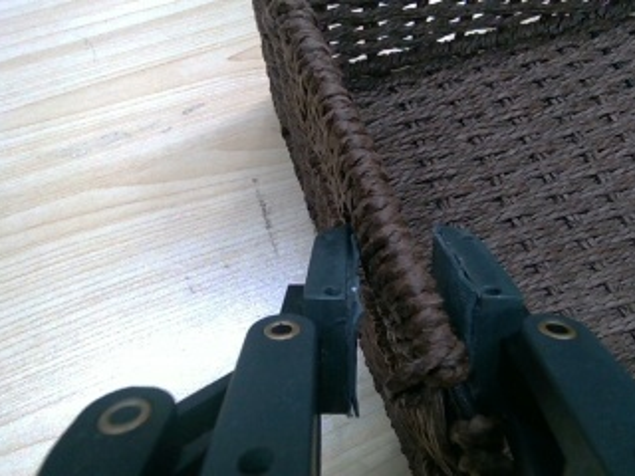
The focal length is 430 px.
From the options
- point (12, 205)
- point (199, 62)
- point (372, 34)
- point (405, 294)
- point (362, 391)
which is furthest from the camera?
point (199, 62)

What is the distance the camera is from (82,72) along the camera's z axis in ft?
0.840

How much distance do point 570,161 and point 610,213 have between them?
0.101ft

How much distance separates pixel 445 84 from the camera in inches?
8.69

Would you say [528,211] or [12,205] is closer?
[528,211]

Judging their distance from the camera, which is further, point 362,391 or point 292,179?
point 292,179

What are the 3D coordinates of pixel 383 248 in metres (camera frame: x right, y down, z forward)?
(0.014, 0.002, 0.087)

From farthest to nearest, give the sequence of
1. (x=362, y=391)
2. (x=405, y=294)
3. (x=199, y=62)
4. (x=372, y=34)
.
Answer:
(x=199, y=62) → (x=372, y=34) → (x=362, y=391) → (x=405, y=294)

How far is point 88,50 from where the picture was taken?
0.261 meters

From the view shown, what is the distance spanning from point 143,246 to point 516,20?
225mm

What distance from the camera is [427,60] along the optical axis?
22.4 centimetres

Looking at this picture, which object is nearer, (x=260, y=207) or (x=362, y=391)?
(x=362, y=391)

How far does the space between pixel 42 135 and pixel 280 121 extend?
0.130m

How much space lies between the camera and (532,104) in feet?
0.699

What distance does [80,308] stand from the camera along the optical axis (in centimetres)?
20.5

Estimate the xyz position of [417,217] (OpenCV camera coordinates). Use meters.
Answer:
(0.046, -0.010, 0.194)

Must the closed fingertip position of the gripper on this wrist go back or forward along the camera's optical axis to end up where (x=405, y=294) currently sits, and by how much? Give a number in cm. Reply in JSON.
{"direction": "back", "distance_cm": 3.2}

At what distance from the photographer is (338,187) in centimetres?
11.1

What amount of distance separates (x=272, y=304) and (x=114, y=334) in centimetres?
7.2

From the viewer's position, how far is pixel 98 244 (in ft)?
0.709

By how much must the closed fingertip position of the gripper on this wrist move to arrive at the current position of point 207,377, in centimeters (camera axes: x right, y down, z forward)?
(-6.5, 5.3, 7.7)

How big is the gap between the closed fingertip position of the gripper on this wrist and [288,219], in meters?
0.108

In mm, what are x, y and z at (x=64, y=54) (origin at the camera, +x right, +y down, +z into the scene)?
(-147, -107, 262)

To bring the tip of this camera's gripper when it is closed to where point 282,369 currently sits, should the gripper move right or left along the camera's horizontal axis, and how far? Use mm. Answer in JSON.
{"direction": "left", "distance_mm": 23}

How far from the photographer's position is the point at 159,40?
26.1 cm

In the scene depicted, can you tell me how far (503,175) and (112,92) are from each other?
0.706 feet

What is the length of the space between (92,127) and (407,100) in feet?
0.557
